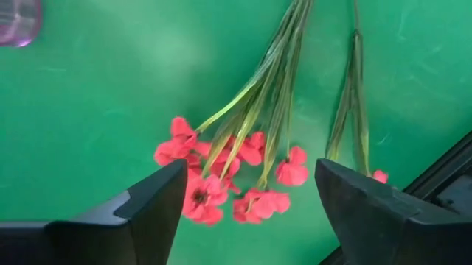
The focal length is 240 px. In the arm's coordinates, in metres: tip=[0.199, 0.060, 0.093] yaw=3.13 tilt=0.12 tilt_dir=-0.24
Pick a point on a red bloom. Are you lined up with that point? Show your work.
Red bloom: at (292, 173)
Going straight down, the gripper lands at: (260, 117)
Gap right in the image ~ 0.029 m
Gap up in the image ~ -0.045 m
Image right, in the arm's axes = (cos(yaw), sin(yaw)) = (cos(3.13), sin(3.13)) = (-1.000, 0.012)
Image up, in the arm's axes = (-sin(yaw), cos(yaw)) = (-0.012, -1.000)
Move = gap right * image right + gap up * image up = 0.029 * (-1.000, 0.012) + (-0.045) * (-0.012, -1.000) = (-0.028, 0.045) m
Goal = tip + move = (0.199, 0.060) + (-0.028, 0.045) = (0.171, 0.105) m
Length of the move = sqrt((-0.028)**2 + 0.045**2) = 0.053 m
Lined up (within 0.02 m)? 0.053 >= 0.02, so no
